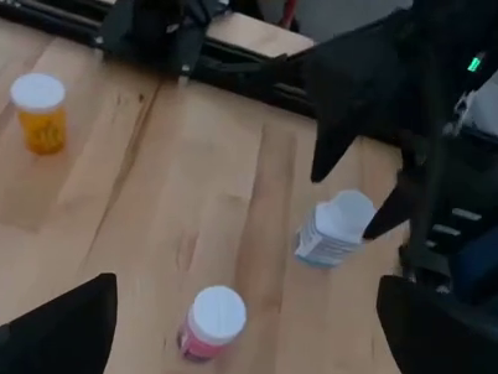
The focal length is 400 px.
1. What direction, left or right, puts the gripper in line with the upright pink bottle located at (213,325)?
Left
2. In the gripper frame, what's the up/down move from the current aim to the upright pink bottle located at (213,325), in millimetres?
Down 101 millimeters
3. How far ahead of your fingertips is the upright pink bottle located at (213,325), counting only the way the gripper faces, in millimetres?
Approximately 137 millimeters
